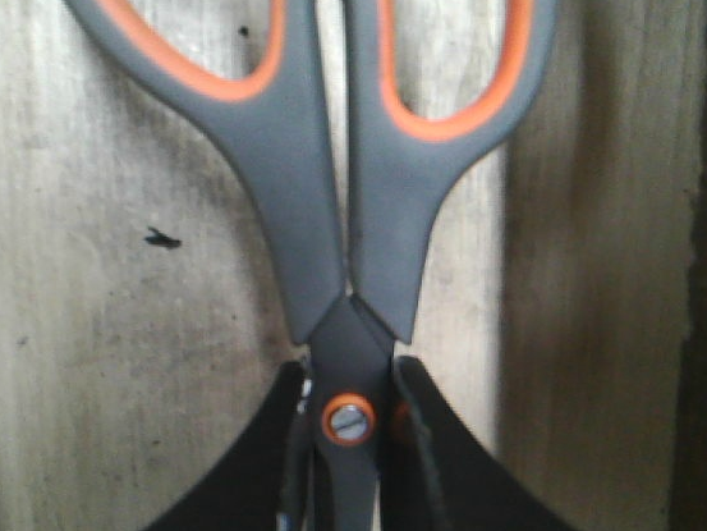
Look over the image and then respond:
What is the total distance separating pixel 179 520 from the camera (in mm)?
70

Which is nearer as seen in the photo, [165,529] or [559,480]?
[165,529]

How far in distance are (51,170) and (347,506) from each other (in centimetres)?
9.2

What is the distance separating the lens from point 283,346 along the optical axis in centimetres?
16.3

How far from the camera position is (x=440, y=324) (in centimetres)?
18.5

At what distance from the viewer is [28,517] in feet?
0.476

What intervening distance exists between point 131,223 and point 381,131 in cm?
6.9

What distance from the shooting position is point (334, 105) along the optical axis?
15.2 cm

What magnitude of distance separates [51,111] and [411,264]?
84 millimetres

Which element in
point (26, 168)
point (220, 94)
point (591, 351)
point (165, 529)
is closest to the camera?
point (165, 529)

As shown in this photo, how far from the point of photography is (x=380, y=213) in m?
0.107

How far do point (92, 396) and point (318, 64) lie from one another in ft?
0.311

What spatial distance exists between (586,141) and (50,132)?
153 mm

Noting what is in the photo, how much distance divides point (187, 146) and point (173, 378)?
0.056 metres

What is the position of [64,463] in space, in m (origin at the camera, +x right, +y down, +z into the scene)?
(-0.066, 0.045, 0.146)

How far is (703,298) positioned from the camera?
153 mm

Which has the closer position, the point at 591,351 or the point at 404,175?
the point at 404,175

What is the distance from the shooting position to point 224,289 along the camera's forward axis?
155 millimetres

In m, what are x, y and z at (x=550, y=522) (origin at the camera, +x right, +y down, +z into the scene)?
(0.022, 0.028, 0.071)

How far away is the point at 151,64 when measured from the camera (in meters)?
0.092

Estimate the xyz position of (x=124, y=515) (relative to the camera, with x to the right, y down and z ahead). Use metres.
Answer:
(-0.055, 0.060, 0.154)

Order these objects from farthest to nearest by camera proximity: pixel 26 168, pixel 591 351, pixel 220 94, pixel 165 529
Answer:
1. pixel 591 351
2. pixel 26 168
3. pixel 220 94
4. pixel 165 529

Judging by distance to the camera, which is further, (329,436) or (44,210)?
(44,210)
